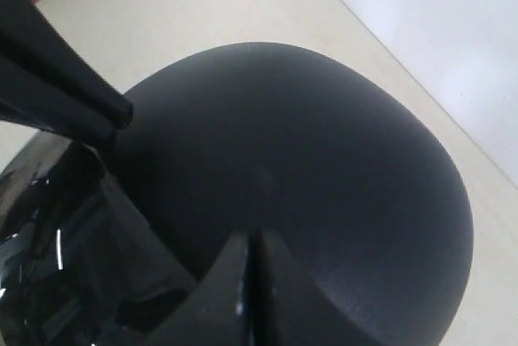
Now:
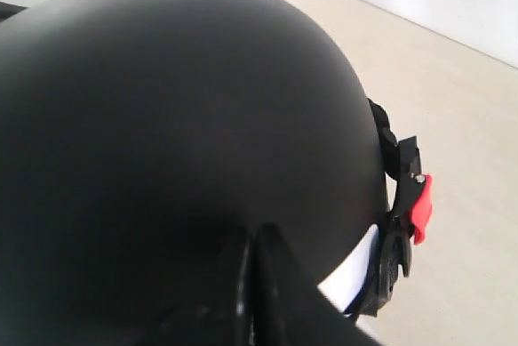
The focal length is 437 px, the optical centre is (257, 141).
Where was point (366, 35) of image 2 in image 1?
[334, 35]
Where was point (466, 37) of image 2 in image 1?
[419, 74]
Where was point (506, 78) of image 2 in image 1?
[441, 123]
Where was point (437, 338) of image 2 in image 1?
hidden
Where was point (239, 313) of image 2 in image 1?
on the gripper
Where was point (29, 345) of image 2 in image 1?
out of view
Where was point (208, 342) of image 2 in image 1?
on the gripper
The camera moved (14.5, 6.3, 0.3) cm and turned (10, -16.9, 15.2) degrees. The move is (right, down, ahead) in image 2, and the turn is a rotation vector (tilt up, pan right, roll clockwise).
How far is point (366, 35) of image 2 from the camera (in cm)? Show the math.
Same point in image 1: (334, 35)
Lens distortion: small
Without the rotation = (334, 35) rotated by (-10, 16.9, -15.2) degrees = (449, 72)
Disparity in x = 449 − 366 = 83 px
Pixels from centre = 449 − 257 = 192 px
Depth = (focal length × move right − pixels from centre × move ahead) / disparity = (437 × 14.5 − 192 × 0.3) / 83 = (6336.5 − 57.6) / 83 = 6278.9 / 83 = 75.6 cm
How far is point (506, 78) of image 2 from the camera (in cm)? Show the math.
Same point in image 1: (441, 123)
Lens distortion: small
Without the rotation = (441, 123) rotated by (-10, 16.9, -15.2) degrees = (615, 127)
Disparity in x = 615 − 506 = 109 px
Pixels from centre = 615 − 257 = 358 px
Depth = (focal length × move right − pixels from centre × move ahead) / disparity = (437 × 14.5 − 358 × 0.3) / 109 = (6336.5 − 107.4) / 109 = 6229.1 / 109 = 57.1 cm
